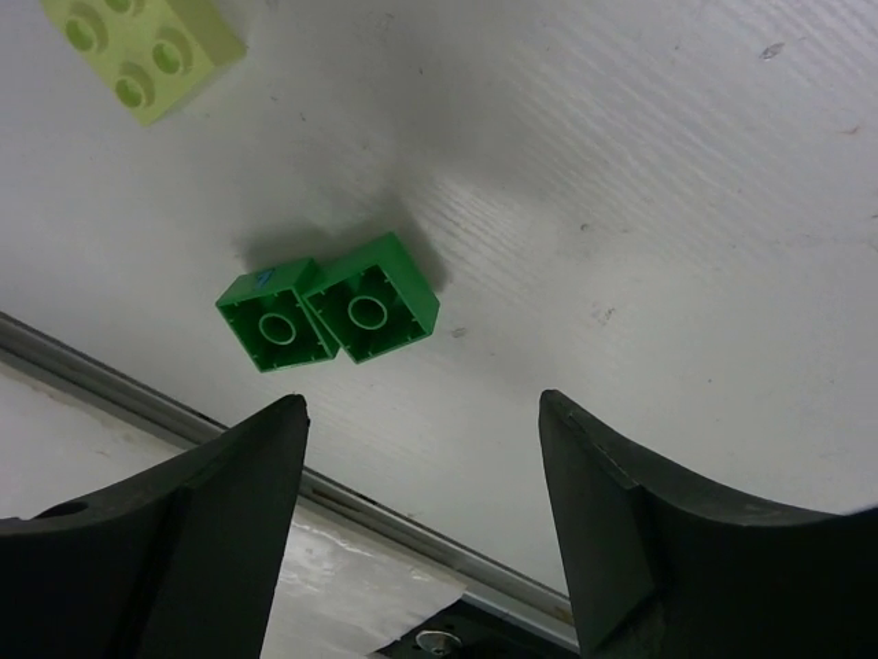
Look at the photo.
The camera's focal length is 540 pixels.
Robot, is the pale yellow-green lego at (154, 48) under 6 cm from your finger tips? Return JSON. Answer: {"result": false}
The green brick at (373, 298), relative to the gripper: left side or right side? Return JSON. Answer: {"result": "left"}
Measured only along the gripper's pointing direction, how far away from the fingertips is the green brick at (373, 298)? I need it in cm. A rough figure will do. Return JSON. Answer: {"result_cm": 4}
